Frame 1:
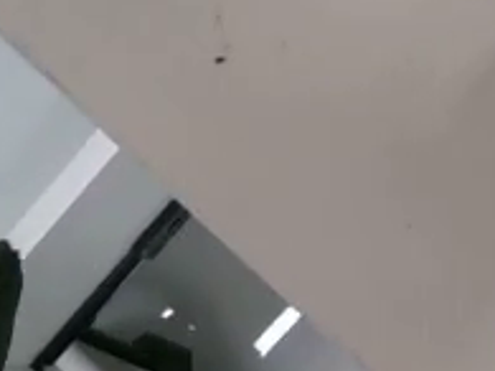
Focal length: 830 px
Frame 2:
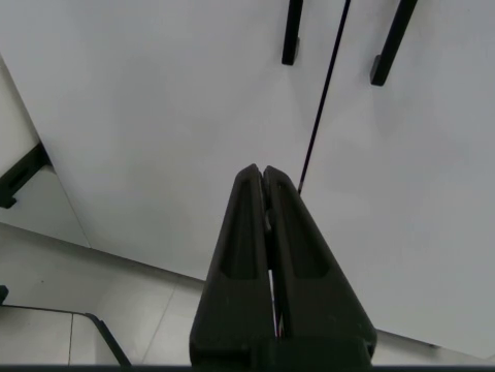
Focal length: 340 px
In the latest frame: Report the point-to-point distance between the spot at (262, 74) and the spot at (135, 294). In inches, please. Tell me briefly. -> Estimated: 23.9 inches.
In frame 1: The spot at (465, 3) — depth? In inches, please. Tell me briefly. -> 7.1 inches or so.
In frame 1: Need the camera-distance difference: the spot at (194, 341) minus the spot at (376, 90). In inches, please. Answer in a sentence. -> That's about 30.9 inches.
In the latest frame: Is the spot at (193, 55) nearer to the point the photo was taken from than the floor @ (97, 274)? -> Yes.
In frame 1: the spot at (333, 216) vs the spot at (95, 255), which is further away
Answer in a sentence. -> It would be the spot at (95, 255).
